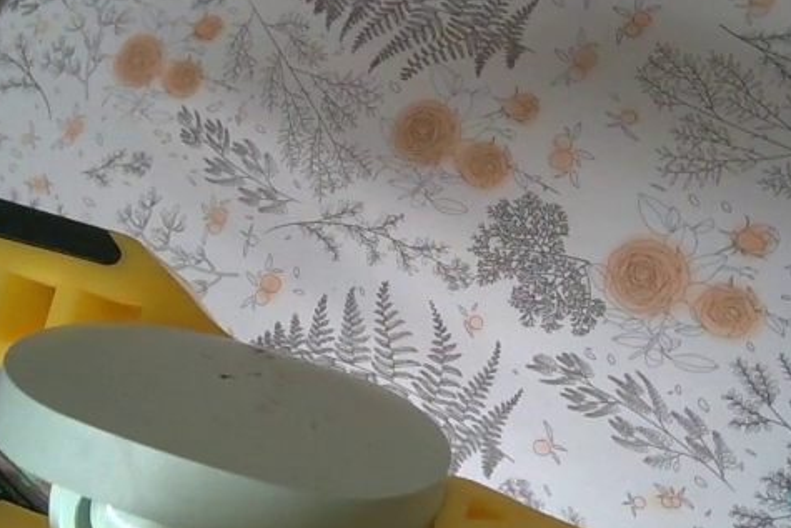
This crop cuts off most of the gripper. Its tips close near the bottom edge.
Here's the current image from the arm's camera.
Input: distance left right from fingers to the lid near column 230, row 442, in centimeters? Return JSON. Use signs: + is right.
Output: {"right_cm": -1.5}
